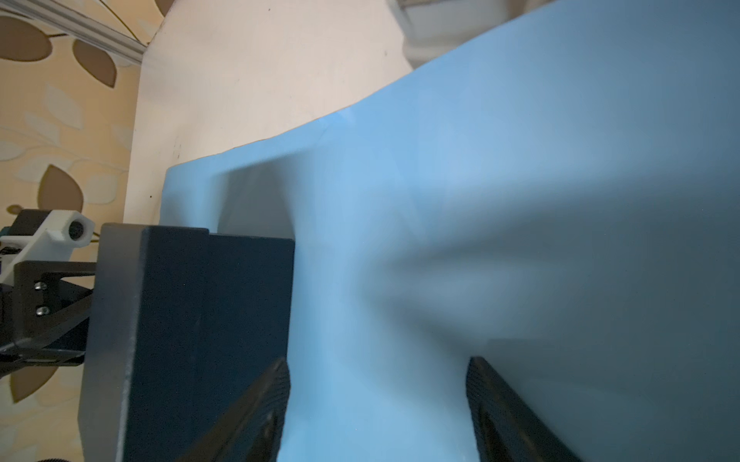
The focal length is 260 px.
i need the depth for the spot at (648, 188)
Relative to the camera, the spot at (648, 188) sits at a depth of 7.3 centimeters.
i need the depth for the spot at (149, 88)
Relative to the camera, the spot at (149, 88) sits at a depth of 48.6 centimeters.
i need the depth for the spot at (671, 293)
Relative to the camera, the spot at (671, 293) sits at a depth of 6.9 centimeters.
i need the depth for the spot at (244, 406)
Relative to the camera, the spot at (244, 406) sits at a depth of 7.0 centimeters.
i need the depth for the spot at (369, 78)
Relative to the camera, the spot at (369, 78) sits at a depth of 13.9 centimeters.
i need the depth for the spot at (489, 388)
Relative to the camera, the spot at (489, 388) sits at a depth of 7.5 centimeters.
